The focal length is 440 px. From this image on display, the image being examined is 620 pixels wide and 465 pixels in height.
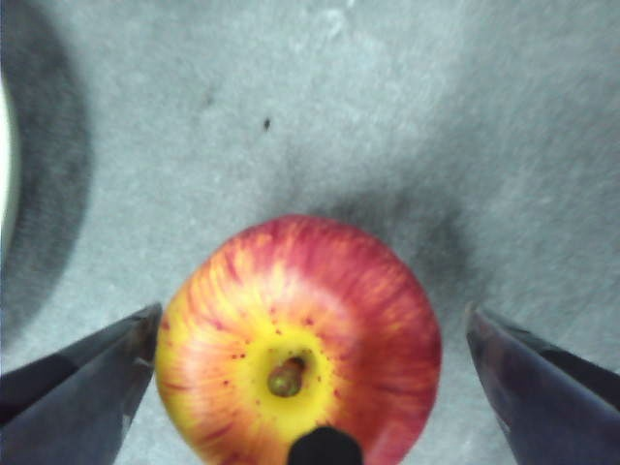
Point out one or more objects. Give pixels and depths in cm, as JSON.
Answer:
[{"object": "desk", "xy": [387, 116], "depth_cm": 16.2}, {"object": "apple", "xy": [295, 339], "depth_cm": 9.6}]

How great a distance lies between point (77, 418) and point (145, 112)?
11.9cm

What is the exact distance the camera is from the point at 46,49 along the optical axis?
178 mm

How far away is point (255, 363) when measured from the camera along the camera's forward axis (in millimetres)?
96

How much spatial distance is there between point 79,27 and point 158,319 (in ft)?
0.429

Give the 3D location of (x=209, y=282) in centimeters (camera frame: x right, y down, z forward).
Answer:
(-2.4, 1.2, 9.8)

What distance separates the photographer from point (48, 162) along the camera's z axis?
0.173 metres

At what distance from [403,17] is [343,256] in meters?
0.114

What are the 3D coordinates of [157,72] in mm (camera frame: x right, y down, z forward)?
(-63, -63, 173)

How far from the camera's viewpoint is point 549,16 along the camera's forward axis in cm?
16.0

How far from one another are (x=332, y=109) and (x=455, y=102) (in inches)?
1.77

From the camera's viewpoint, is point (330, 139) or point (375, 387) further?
point (330, 139)

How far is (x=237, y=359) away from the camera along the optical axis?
3.75 inches

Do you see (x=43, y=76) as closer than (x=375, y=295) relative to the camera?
No

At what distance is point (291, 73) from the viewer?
167mm

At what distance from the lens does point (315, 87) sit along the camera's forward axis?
0.166 meters

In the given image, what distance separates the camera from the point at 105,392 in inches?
3.92

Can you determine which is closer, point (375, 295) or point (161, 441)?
point (375, 295)
